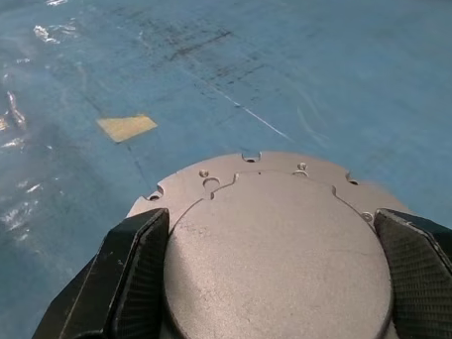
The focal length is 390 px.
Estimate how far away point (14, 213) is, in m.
0.17
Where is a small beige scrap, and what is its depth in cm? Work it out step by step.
Pixel: (120, 130)
Opposite edges: (104, 131), (155, 126)
Span in the image = sqrt((155 - 104)**2 + (131 - 126)**2) = 51 px
Real span ~ 2.8 cm
Distance = focal length * real span / span in the image = 390 * 2.8 / 51 = 21.4 cm
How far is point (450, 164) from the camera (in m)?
0.18
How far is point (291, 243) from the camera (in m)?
0.10
